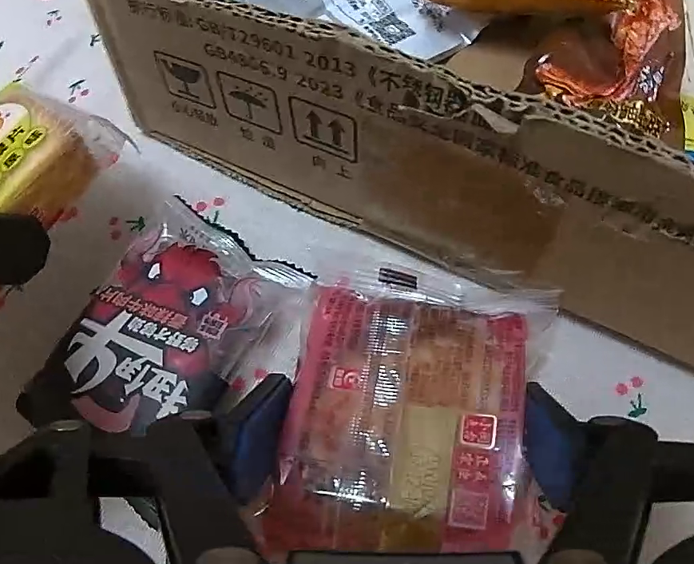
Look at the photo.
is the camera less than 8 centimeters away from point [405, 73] No.
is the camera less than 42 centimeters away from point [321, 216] Yes.
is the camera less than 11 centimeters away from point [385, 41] No.
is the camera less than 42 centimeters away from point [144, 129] Yes.
